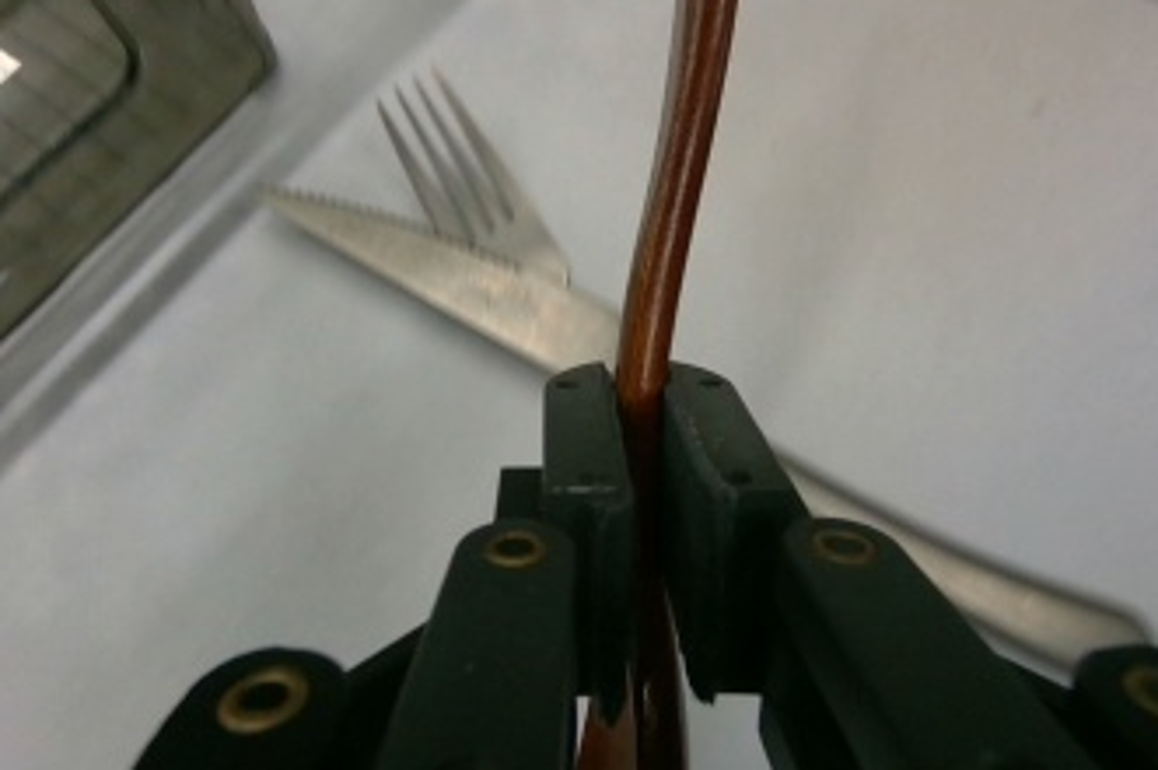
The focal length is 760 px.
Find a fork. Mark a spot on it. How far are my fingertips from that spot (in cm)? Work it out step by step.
Where the fingertips would meet: pixel (634, 425), depth ~ 11.4 cm
Fork: pixel (474, 201), depth ~ 19.7 cm
Ahead = object depth - fingertip depth = 19.7 - 11.4 = 8.3 cm
Right of the fingertips ~ -3.4 cm
Down from the fingertips ~ -5.3 cm
Total distance = sqrt(ahead**2 + right**2 + down**2) = sqrt(8.3**2 + (-3.4)**2 + (-5.3)**2) = 10.4 cm
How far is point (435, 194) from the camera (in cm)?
19.7
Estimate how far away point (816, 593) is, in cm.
6.4
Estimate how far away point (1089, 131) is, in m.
0.206
